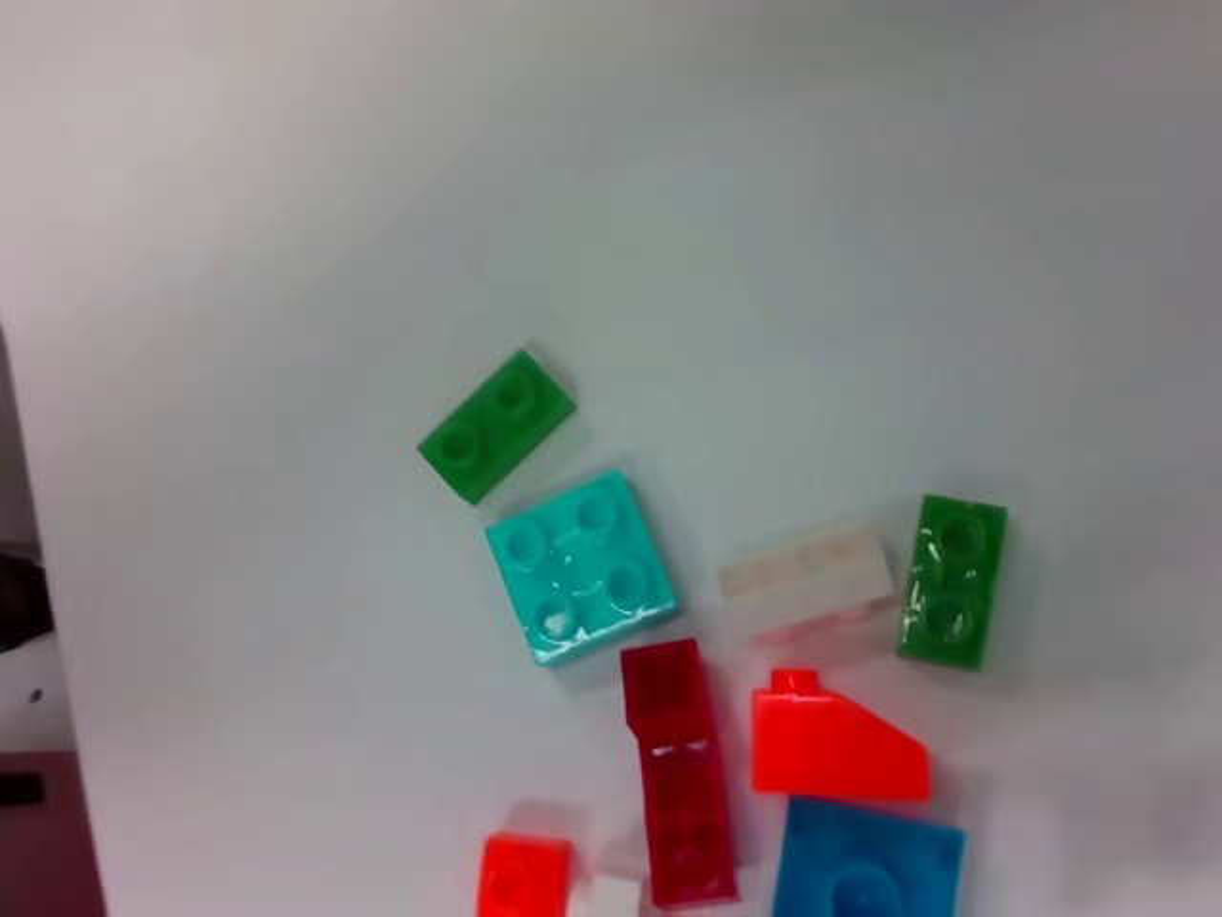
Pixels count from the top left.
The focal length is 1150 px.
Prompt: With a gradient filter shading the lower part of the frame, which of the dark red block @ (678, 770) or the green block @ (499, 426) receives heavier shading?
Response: the dark red block

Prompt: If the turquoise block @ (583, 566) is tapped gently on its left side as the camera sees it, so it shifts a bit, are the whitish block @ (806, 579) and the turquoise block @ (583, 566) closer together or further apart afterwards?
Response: closer together

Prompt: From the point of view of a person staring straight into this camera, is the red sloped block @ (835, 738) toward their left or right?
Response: left

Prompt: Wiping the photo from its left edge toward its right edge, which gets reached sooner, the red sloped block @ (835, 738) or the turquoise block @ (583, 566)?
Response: the turquoise block

